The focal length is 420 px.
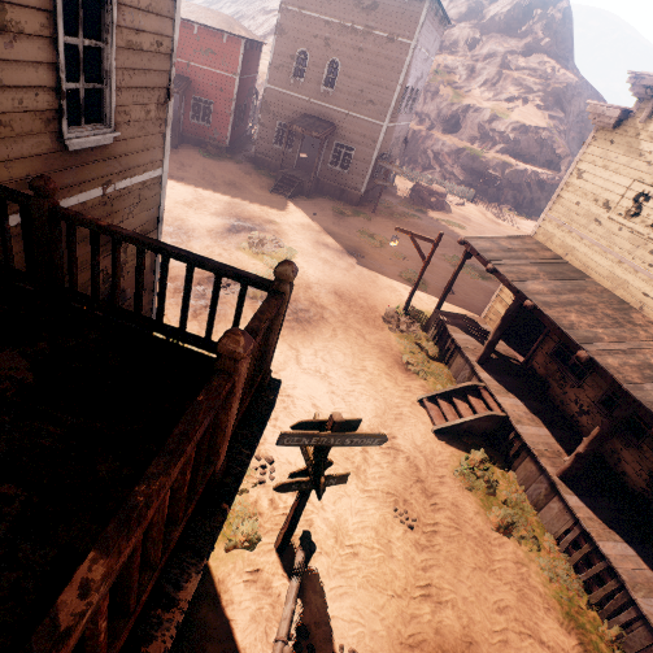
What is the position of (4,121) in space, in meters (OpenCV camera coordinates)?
(-3.03, -1.92, 3.68)

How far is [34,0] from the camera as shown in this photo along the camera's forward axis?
11.8 ft

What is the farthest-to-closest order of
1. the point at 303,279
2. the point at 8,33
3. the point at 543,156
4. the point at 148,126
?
1. the point at 543,156
2. the point at 303,279
3. the point at 148,126
4. the point at 8,33

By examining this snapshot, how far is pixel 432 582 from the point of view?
25.4ft

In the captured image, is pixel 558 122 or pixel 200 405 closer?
pixel 200 405

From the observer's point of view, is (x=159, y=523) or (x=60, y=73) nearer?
(x=159, y=523)

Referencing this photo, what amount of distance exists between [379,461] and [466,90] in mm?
49920

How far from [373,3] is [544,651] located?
26982 mm

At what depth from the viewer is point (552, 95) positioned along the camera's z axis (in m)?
48.4

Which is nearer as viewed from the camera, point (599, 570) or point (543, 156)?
point (599, 570)

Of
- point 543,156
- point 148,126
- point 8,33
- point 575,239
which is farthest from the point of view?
point 543,156

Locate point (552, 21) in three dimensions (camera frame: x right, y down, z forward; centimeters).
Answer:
(2747, -3750, 5404)

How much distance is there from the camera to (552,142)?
4297 cm

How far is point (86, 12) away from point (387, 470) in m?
10.0

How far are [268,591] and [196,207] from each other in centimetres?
1700

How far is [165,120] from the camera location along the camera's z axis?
6408 millimetres

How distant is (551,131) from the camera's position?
43601mm

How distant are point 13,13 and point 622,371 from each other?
34.2 feet

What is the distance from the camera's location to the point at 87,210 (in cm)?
528

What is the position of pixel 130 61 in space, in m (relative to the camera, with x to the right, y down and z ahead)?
(-2.51, -3.37, 5.13)

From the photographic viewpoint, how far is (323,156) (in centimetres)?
2630

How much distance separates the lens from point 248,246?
56.2 feet

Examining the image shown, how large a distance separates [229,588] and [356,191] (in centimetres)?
2388
